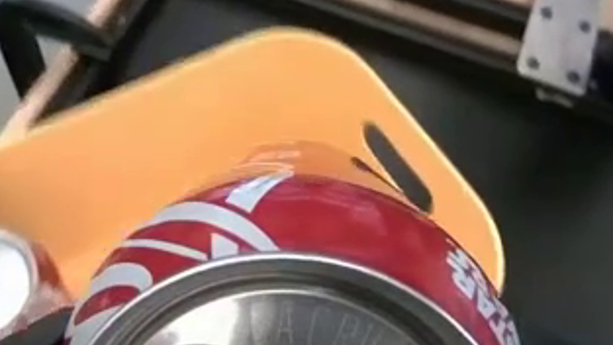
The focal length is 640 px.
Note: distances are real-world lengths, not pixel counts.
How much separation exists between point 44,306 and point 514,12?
0.424 meters

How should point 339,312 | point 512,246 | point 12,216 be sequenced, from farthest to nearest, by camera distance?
point 512,246 → point 12,216 → point 339,312

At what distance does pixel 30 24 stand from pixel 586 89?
405mm

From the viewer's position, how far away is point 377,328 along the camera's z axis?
2.98 inches

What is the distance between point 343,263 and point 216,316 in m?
0.016

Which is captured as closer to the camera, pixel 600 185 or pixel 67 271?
pixel 67 271

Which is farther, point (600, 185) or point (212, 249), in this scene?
point (600, 185)

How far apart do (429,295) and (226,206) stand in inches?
1.11

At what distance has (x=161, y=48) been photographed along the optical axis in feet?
1.575

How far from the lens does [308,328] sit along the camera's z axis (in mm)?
75

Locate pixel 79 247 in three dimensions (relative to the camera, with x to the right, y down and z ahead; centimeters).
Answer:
(-14.0, 4.6, 37.3)

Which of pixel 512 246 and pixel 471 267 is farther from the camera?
pixel 512 246

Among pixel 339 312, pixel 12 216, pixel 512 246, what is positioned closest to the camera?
pixel 339 312

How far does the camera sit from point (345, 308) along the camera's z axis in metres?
0.076

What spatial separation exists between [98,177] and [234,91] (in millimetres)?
92

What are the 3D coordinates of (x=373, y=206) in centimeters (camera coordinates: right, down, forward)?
(0.9, 0.5, 8.8)

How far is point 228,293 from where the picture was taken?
75 millimetres

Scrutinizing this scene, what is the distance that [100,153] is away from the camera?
0.336 metres

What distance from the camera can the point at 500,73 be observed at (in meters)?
0.499

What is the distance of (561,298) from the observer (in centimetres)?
42.2

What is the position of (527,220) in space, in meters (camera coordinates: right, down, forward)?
(0.147, 0.034, 0.448)

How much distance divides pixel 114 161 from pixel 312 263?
0.294m

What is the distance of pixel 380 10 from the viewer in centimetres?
51.4
